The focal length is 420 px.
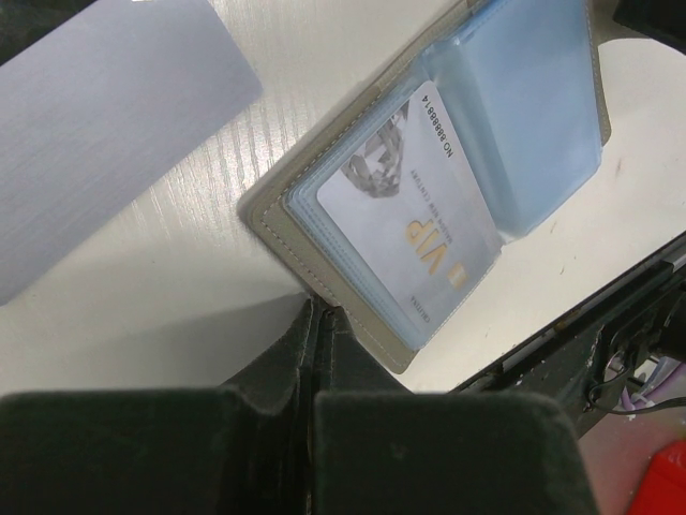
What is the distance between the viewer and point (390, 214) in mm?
141

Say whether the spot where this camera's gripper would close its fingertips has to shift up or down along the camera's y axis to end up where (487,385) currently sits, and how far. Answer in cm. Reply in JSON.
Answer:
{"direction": "down", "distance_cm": 5.9}

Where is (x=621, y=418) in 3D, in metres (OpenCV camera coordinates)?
(0.273, 0.155, 0.412)

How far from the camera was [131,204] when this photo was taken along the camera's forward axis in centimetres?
10.7

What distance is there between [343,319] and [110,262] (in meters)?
0.07

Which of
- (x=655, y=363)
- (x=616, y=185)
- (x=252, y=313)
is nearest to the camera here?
(x=252, y=313)

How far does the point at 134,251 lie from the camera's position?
0.367ft

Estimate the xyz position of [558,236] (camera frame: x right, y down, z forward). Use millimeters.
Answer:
(117, -14, 230)

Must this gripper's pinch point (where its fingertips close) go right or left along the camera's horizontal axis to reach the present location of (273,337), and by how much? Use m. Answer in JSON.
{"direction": "left", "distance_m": 0.019}

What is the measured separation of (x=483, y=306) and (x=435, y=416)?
0.19 metres

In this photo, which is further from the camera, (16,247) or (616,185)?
(616,185)

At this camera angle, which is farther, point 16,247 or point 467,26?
point 467,26

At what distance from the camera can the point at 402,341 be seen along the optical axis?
17.0 cm

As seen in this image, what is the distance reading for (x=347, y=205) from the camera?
0.429 feet

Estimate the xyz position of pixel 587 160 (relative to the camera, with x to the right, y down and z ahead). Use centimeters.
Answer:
(10.8, -4.6, 18.6)

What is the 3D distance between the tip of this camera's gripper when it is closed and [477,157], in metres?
0.08

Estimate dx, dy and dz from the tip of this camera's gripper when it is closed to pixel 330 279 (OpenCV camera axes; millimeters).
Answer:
(1, -13, -8)

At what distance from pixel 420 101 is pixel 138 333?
110 mm

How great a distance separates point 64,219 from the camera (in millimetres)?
100

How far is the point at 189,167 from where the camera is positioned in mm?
112

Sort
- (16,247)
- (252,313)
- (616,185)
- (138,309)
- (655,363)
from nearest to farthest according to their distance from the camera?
(16,247) < (138,309) < (252,313) < (616,185) < (655,363)

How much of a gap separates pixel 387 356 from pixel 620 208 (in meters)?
0.19

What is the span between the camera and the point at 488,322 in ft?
0.72

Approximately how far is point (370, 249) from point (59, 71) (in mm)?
95

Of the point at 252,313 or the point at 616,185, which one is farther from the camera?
the point at 616,185

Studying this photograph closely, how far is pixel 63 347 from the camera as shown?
0.361ft

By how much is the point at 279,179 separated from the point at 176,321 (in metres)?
0.05
